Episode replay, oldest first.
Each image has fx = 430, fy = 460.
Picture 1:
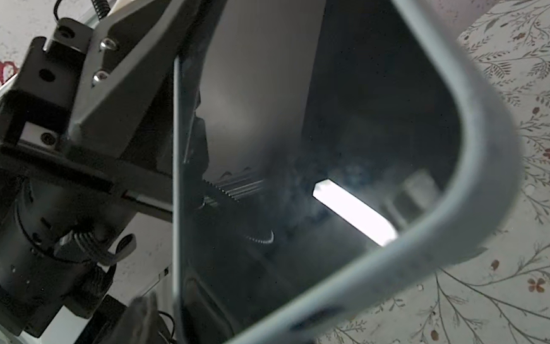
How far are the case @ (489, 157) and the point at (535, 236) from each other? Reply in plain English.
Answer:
From the case @ (489, 157) to the point at (535, 236) it is 37.7 centimetres.
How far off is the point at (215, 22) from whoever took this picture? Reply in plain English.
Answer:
From where the picture was taken, the point at (215, 22) is about 12.8 centimetres away.
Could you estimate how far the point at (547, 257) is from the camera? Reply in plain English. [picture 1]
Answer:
From the look of it, the point at (547, 257) is 36.6 centimetres from the camera.
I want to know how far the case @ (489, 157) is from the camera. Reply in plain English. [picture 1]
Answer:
The camera sees the case @ (489, 157) at a depth of 5.1 centimetres.
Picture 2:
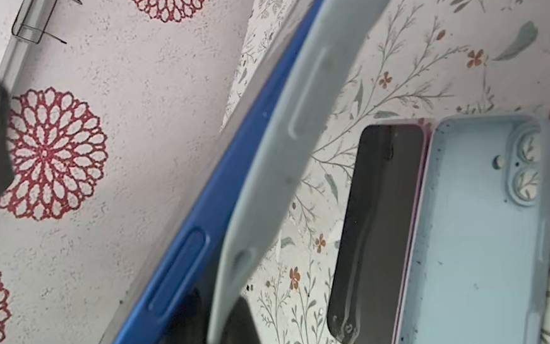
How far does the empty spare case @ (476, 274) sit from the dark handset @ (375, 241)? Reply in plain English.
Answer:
distance from the dark handset @ (375, 241) to the empty spare case @ (476, 274) is roughly 7.6 centimetres
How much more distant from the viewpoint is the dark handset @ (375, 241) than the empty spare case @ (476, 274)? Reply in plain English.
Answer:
With the empty spare case @ (476, 274) set to zero depth, the dark handset @ (375, 241) sits at 6.6 centimetres.
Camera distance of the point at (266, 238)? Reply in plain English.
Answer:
The z-distance from the camera to the point at (266, 238) is 8.2 centimetres.
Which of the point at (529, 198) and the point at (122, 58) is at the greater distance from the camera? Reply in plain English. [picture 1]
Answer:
Given the point at (529, 198) and the point at (122, 58), the farther one from the lens is the point at (529, 198).
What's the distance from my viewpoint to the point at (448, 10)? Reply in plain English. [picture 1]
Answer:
From the lens, the point at (448, 10) is about 71.9 centimetres away.
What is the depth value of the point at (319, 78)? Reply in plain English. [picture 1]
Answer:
The image puts the point at (319, 78) at a depth of 7.8 centimetres.
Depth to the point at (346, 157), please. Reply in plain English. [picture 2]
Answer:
Relative to the camera, the point at (346, 157) sits at a depth of 38.2 centimetres.
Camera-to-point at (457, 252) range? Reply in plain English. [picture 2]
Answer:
The scene depth at the point at (457, 252) is 26.7 centimetres.
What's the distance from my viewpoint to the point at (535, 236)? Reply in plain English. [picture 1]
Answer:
The point at (535, 236) is at a depth of 38.2 centimetres.
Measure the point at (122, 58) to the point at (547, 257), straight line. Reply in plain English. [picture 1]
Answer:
A string stretched from the point at (122, 58) to the point at (547, 257) would measure 34.3 centimetres.
